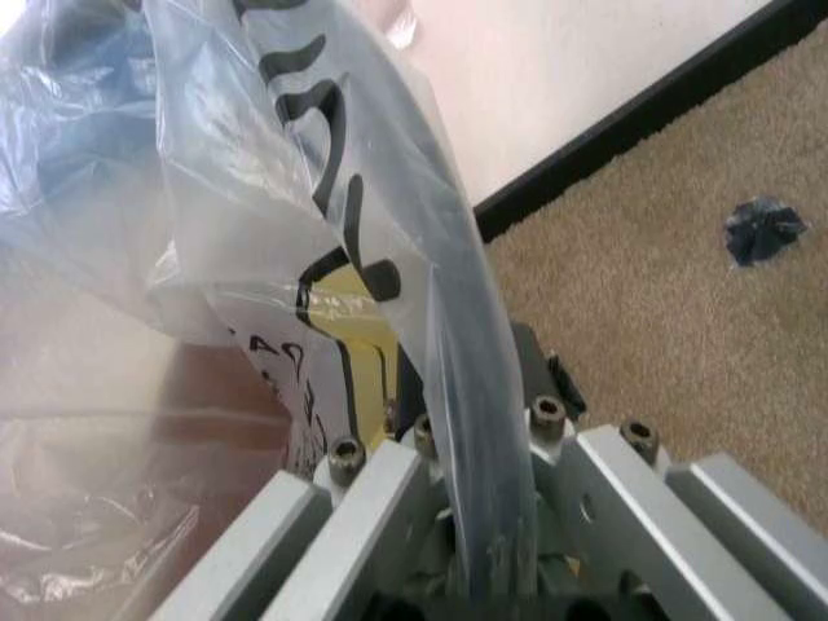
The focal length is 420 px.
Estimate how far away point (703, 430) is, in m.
0.359
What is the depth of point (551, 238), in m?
0.496
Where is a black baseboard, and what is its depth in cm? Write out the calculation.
Pixel: (740, 51)
Endpoints: (639, 95), (661, 128)
Apparent size = √((661 − 639)² + (128 − 95)²) = 40 px
Real size ≈ 4.5 cm
Depth = focal length × real size / apparent size = 420 × 4.5 / 40 = 47.2 cm
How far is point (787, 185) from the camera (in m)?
0.392
